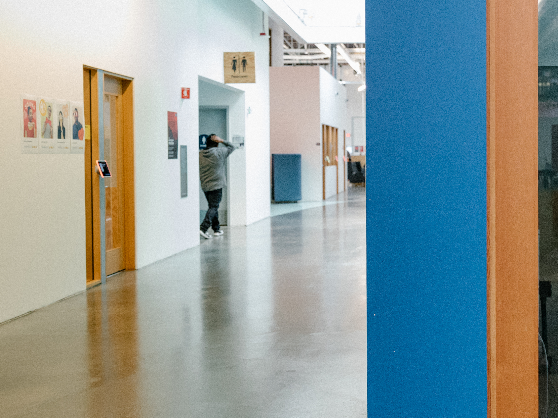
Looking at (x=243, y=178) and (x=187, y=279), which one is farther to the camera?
(x=243, y=178)

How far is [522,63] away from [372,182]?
62cm

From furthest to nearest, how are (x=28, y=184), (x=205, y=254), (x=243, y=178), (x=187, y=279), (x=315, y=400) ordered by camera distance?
1. (x=243, y=178)
2. (x=205, y=254)
3. (x=187, y=279)
4. (x=28, y=184)
5. (x=315, y=400)

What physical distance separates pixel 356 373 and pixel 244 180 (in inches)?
351

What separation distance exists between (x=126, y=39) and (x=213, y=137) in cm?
316

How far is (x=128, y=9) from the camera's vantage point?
315 inches

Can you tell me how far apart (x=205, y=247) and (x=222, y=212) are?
269cm

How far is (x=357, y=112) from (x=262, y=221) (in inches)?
664

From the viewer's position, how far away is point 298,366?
4402 millimetres

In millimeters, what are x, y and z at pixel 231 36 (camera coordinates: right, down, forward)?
(-738, -2883, 11887)

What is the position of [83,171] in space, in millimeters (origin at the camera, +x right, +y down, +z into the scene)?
(-1824, -369, 7157)

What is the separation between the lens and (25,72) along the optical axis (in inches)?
243

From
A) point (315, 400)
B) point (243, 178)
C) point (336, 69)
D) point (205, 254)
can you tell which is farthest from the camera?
point (336, 69)

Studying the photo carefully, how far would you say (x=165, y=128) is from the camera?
9.17m

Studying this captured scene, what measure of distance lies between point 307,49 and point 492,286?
24.5 meters

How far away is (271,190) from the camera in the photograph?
62.9ft

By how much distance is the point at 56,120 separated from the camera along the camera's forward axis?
667 cm

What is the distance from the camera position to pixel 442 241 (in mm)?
2100

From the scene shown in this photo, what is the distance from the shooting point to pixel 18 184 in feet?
20.0

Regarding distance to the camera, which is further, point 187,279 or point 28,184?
point 187,279

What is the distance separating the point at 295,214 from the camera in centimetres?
1551

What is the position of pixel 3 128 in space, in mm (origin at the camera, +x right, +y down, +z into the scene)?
(-2081, -635, 5886)

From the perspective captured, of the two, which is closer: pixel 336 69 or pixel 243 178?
pixel 243 178
